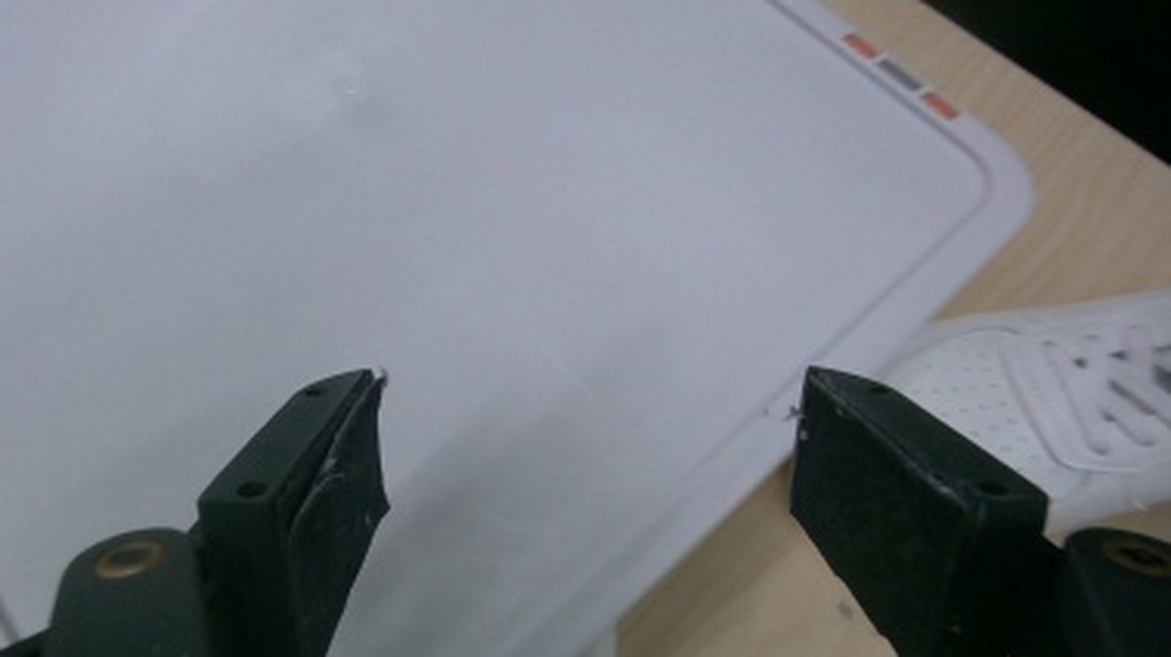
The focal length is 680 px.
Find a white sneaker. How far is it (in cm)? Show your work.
Location: (1051, 379)
Endpoints: (1028, 312), (1058, 527)
Size in the image = sqrt((1058 - 1028)^2 + (527 - 312)^2) = 217 px
Real size ≈ 9.0 cm
Depth = focal length * real size / size in the image = 680 * 9.0 / 217 = 28.2 cm
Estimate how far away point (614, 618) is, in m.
0.122
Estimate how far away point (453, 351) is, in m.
0.141
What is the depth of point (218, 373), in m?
0.135
